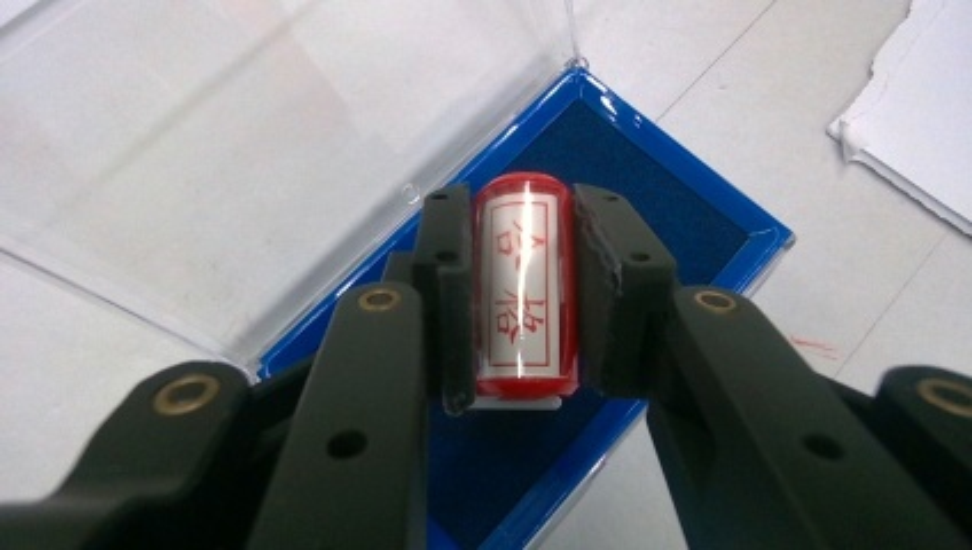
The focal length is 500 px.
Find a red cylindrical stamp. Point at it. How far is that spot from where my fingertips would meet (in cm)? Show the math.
Where the fingertips would meet: pixel (508, 253), depth ≈ 10.8 cm
Red cylindrical stamp: pixel (523, 285), depth ≈ 10.3 cm
Ahead = object depth - fingertip depth = 10.3 - 10.8 = -0.5 cm
Right of the fingertips ≈ 0.3 cm
Down from the fingertips ≈ 0.7 cm
Distance = √(ahead² + right² + down²) = √((-0.5)² + 0.3² + 0.7²) = 0.9 cm
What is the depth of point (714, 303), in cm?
8.1
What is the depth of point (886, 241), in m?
0.156
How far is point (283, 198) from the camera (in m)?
0.163
